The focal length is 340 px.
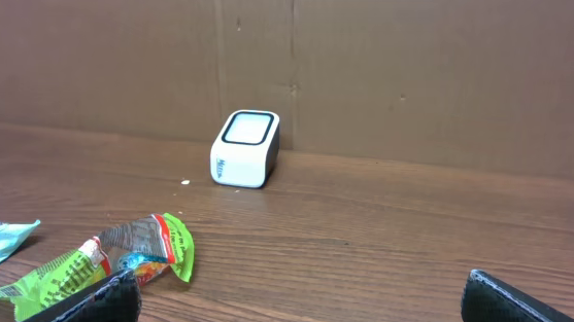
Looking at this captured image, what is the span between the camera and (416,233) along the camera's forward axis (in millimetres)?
418

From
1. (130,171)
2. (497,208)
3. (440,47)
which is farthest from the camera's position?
(130,171)

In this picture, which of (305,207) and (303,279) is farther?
(305,207)

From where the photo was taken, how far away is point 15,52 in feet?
2.46

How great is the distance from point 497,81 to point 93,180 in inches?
26.62

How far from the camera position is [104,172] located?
58.2cm

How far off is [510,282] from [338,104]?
38.3cm

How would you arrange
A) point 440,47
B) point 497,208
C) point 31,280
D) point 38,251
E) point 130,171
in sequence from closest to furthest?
point 31,280, point 38,251, point 497,208, point 440,47, point 130,171

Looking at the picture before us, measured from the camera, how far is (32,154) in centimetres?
64.8

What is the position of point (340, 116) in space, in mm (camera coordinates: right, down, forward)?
(100, -82, 617)

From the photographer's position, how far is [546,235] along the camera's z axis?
40.9 centimetres

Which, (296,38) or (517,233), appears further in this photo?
(296,38)

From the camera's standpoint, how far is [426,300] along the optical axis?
318 millimetres

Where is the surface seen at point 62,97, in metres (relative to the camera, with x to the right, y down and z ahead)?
(-0.504, -0.144, 0.766)

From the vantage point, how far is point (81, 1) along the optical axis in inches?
26.11

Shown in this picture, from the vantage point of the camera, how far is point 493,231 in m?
0.42

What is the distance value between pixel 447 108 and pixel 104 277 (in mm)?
546

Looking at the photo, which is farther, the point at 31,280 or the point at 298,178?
the point at 298,178

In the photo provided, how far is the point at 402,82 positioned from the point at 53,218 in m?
0.56

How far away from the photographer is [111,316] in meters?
0.08

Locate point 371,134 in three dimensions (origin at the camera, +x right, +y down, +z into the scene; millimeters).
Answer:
(157, -50, 614)

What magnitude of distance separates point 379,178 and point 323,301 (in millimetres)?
283

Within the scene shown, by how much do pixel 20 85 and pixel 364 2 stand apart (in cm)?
78.1
